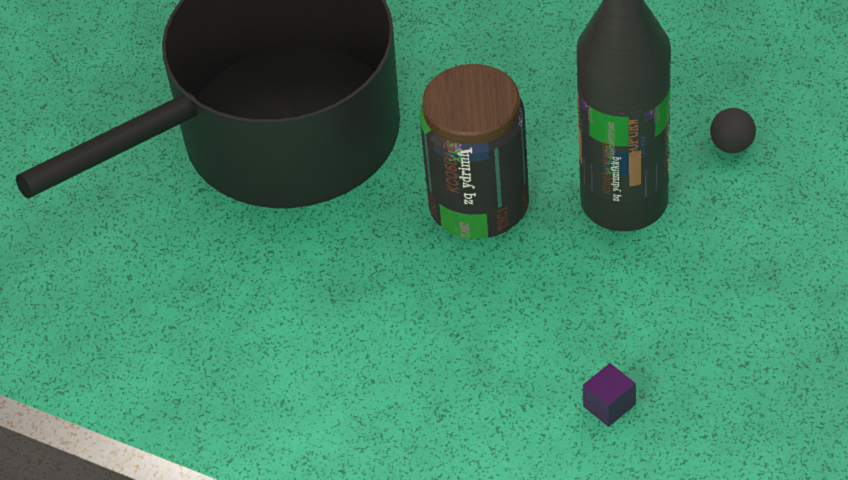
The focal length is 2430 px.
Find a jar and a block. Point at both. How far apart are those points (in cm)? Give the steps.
Jar: pixel (474, 151), depth ~ 198.2 cm
Block: pixel (609, 394), depth ~ 192.6 cm
Offset across the image ~ 22.2 cm
Depth offset = 198.2 - 192.6 = 5.6 cm
Distance = sqrt(offset across the image**2 + depth offset**2) = sqrt(22.2**2 + 5.6**2) = 22.9 cm
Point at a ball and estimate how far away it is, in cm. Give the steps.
Location: (733, 130)
Opposite edges: (710, 130), (755, 130)
Span in the image = 755 - 710 = 45 px
True span ~ 3.9 cm
Depth = focal length * true span / span in the image = 2430 * 3.9 / 45 = 210.6 cm
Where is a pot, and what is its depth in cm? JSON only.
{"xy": [265, 82], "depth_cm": 220.3}
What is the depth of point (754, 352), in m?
1.979
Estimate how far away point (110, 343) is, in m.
2.030
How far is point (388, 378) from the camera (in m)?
1.988
